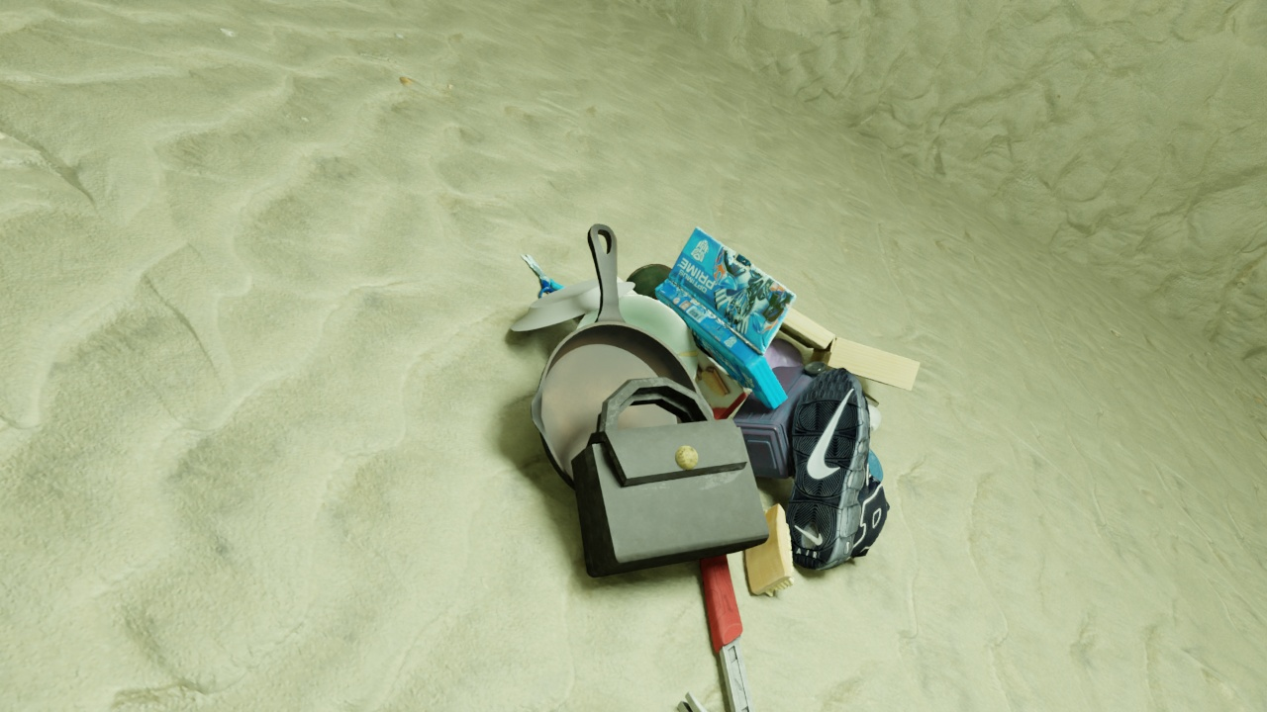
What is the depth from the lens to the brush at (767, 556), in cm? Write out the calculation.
Edge pixels: (768, 509), (776, 592)
True size parallel to the image plane ≈ 9.9 cm
Size in the image = √((776 - 768)² + (592 - 509)²) = 83 px
Focal length ≈ 910 px
Depth = focal length · true size / size in the image = 910 · 9.9 / 83 = 108.5 cm
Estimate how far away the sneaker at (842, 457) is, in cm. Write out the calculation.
Edge pixels: (816, 376), (845, 562)
True size parallel to the image plane ≈ 23.8 cm
Size in the image = √((845 - 816)² + (562 - 376)²) = 188 px
Depth = focal length · true size / size in the image = 910 · 23.8 / 188 = 115.2 cm
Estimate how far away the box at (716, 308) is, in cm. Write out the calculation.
Edge pixels: (656, 287), (787, 397)
True size parallel to the image plane ≈ 22.5 cm
Size in the image = √((787 - 656)² + (397 - 287)²) = 171 px
Depth = focal length · true size / size in the image = 910 · 22.5 / 171 = 119.7 cm
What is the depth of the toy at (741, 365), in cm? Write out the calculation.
Edge pixels: (695, 333), (781, 401)
True size parallel to the image plane ≈ 16.7 cm
Size in the image = √((781 - 695)² + (401 - 333)²) = 110 px
Depth = focal length · true size / size in the image = 910 · 16.7 / 110 = 138.2 cm
